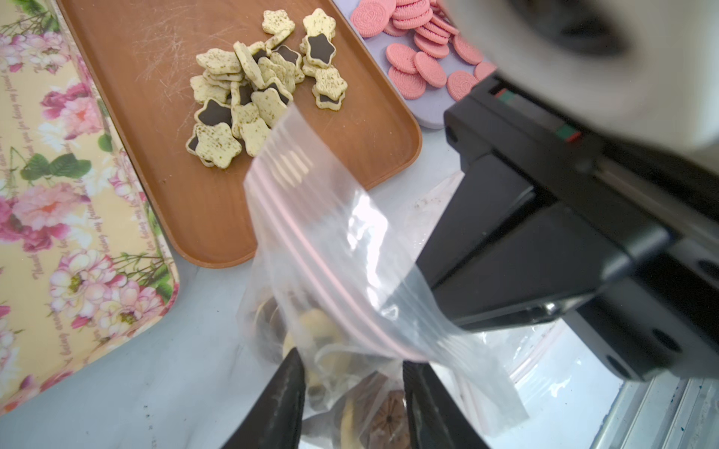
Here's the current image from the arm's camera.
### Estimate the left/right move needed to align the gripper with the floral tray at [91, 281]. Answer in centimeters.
16.8 to the left

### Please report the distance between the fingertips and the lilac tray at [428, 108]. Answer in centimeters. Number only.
24.3

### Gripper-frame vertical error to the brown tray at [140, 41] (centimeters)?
11.8 up

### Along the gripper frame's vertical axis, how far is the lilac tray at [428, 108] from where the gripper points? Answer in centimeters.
6.6 up

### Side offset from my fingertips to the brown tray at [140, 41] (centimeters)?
18.5 to the left

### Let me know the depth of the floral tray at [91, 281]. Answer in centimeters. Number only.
16.0

